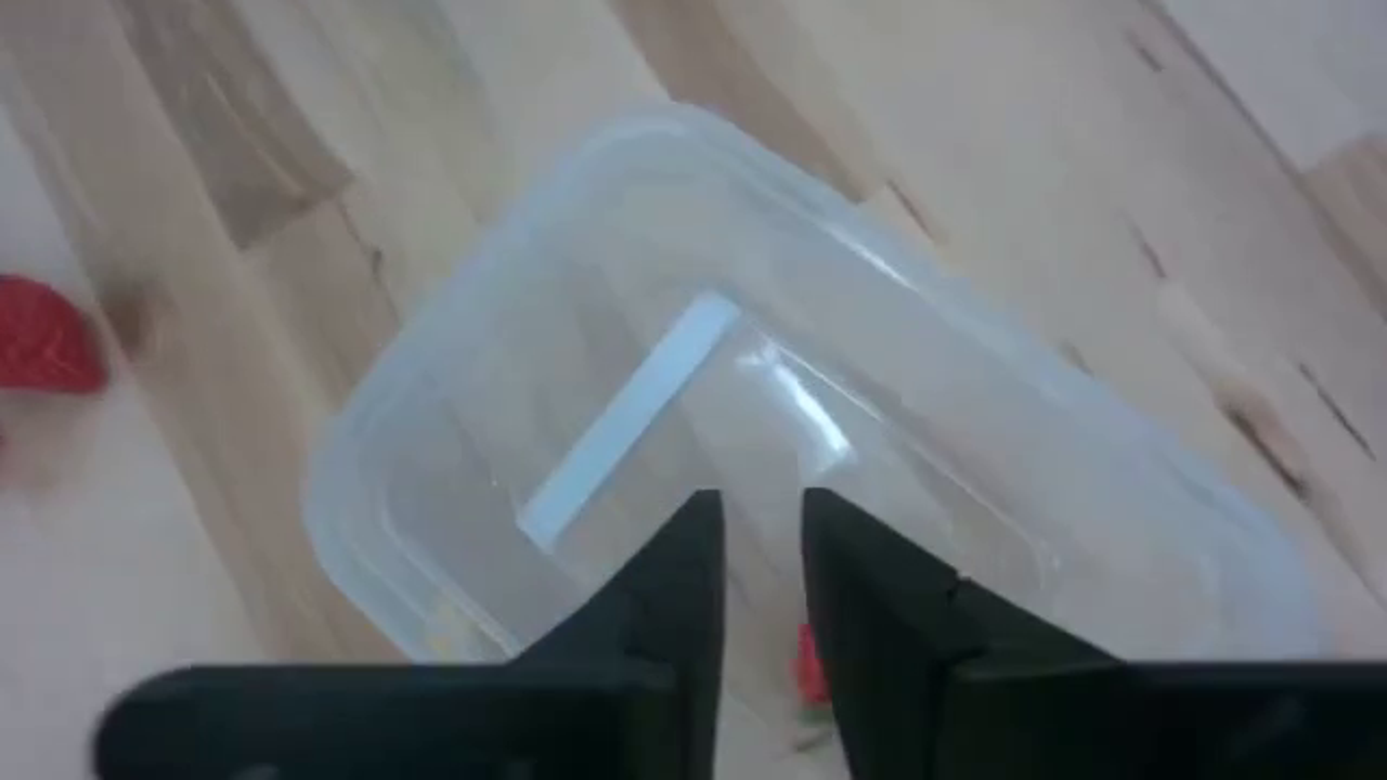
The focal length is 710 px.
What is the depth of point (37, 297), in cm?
19.0
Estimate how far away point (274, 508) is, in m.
0.20
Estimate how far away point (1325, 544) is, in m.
0.18
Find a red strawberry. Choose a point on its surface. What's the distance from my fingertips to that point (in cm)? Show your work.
Where the fingertips would meet: at (764, 514), depth: about 10.9 cm
Red strawberry: at (50, 356), depth: about 19.1 cm
Forward = object depth - fingertip depth = 19.1 - 10.9 = 8.2 cm
Right of the fingertips: about -18.7 cm
Down from the fingertips: about -2.9 cm
Straight-line distance = sqrt(forward^2 + right^2 + down^2) = sqrt(8.2^2 + (-18.7)^2 + (-2.9)^2) = 20.6 cm
